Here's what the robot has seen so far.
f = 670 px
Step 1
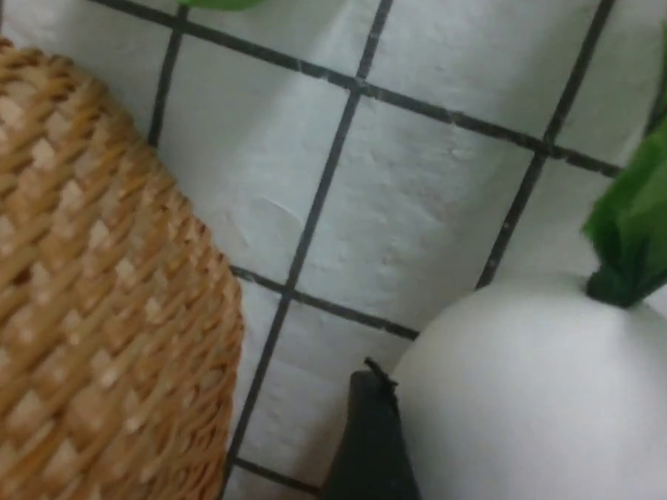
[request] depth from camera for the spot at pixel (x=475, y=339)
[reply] approx. 10.9 centimeters
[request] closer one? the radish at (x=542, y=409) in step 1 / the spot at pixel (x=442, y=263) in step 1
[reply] the radish at (x=542, y=409) in step 1
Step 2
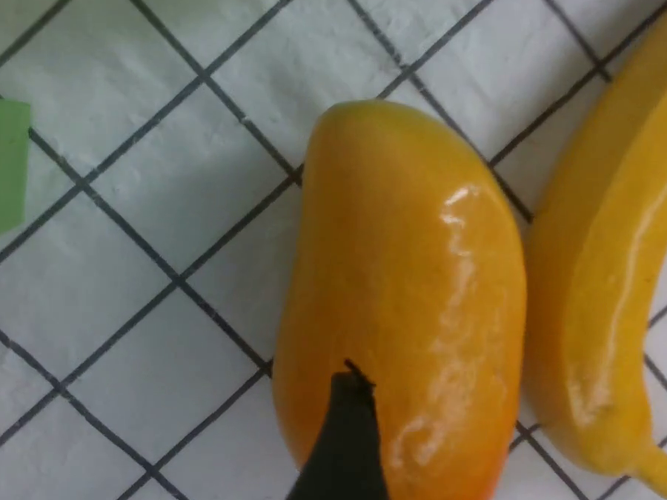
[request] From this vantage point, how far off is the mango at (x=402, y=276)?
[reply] approx. 15.9 centimeters
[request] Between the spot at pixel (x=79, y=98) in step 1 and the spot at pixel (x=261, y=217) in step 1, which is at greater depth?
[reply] the spot at pixel (x=261, y=217) in step 1
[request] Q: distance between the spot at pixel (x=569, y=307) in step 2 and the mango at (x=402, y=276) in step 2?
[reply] approx. 6.2 centimeters
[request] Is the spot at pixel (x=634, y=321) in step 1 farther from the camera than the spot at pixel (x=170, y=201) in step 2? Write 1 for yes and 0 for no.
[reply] 0
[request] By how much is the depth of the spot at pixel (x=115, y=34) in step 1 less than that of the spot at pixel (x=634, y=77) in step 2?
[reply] 7.3 centimeters
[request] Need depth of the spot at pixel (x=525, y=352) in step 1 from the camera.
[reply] approx. 10.3 centimeters
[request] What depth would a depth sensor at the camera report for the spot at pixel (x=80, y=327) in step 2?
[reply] approx. 19.5 centimeters
